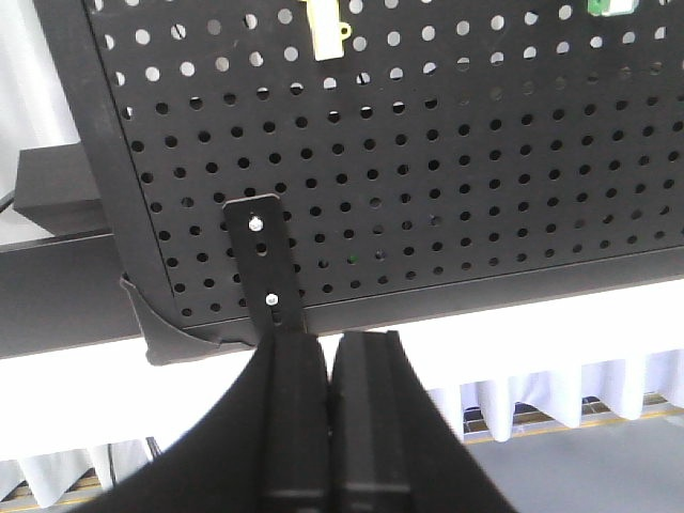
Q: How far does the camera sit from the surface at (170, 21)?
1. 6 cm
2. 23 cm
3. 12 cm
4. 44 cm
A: 2.
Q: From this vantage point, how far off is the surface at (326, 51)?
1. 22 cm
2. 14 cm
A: 1.
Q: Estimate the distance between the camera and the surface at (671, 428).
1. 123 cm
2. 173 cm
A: 1.
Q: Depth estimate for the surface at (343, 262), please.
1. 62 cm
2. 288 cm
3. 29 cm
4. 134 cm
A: 3.
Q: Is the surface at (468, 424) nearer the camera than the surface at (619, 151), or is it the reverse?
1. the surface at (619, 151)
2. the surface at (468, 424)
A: 1.
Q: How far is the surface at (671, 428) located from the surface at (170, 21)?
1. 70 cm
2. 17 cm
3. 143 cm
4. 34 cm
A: 3.
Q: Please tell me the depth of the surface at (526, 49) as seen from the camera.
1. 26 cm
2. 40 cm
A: 1.
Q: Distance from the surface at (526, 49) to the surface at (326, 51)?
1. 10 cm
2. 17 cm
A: 1.
